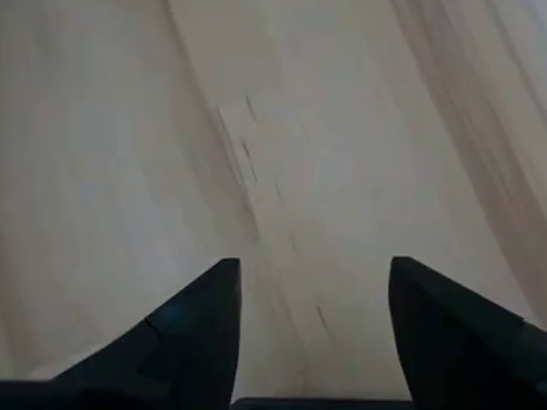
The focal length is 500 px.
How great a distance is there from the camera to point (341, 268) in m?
0.258

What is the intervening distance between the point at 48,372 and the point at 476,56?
278 mm

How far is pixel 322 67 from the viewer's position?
0.272 meters

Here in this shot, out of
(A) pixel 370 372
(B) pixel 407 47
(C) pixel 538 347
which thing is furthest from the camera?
(B) pixel 407 47

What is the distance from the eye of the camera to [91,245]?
0.259 m

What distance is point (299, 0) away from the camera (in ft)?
0.907

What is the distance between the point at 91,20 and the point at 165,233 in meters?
0.127

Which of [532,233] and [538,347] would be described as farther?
[532,233]

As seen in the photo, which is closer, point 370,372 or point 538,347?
point 538,347

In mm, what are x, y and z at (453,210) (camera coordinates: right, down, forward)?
(93, 3, 261)

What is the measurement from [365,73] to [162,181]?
0.123 m

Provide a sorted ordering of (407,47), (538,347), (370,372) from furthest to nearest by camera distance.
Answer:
(407,47)
(370,372)
(538,347)

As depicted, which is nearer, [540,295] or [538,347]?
[538,347]

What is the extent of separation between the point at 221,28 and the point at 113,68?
6.3 cm

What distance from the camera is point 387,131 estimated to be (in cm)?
26.7

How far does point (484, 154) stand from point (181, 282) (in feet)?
0.562

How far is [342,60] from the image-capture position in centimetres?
27.2

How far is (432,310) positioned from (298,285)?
0.174 meters

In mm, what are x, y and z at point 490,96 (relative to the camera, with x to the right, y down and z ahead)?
(116, -58, 269)

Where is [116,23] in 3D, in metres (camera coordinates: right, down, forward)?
(-0.087, -0.101, 0.275)

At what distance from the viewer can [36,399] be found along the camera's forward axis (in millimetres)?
36

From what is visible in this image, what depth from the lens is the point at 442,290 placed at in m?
0.088

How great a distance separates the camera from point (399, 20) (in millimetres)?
275
